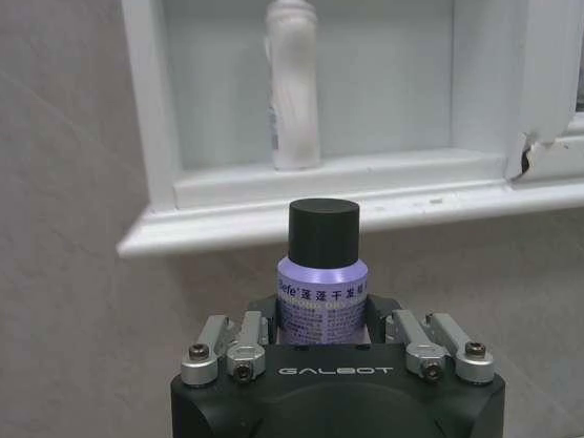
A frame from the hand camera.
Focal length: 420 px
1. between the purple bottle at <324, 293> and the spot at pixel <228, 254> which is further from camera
The spot at pixel <228, 254>.
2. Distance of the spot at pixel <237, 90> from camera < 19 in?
Yes.
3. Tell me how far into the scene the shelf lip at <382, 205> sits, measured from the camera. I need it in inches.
11.7 in.
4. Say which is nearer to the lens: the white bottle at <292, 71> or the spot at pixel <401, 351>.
The spot at pixel <401, 351>.
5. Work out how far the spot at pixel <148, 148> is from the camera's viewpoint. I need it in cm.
27.7 cm.
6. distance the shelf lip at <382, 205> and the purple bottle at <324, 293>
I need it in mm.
137 mm.
